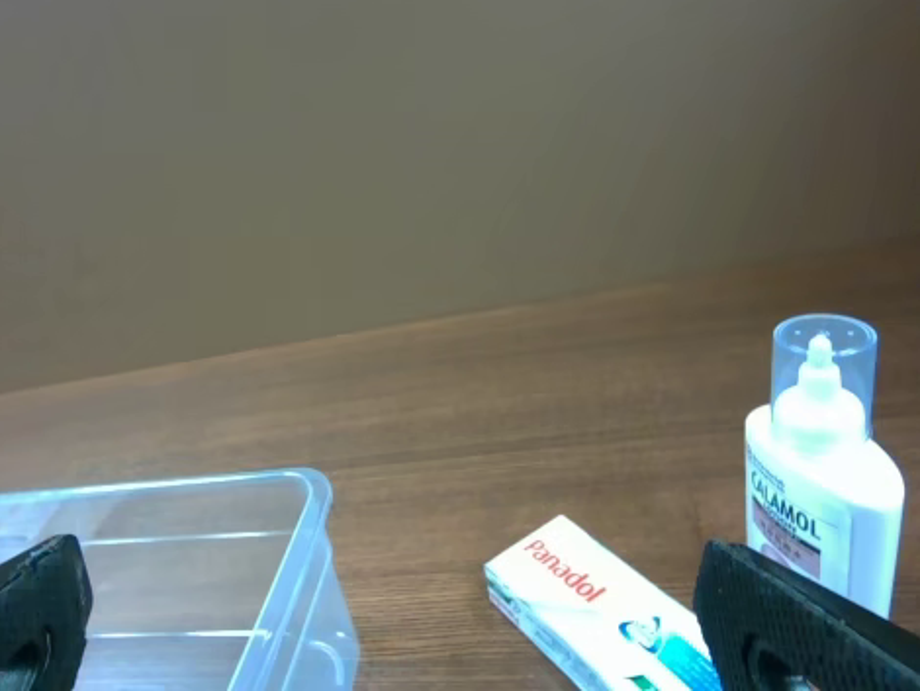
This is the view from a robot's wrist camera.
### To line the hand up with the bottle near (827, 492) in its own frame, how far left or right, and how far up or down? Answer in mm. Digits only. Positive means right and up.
+140, -64

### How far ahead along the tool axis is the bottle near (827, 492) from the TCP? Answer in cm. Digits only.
10.0

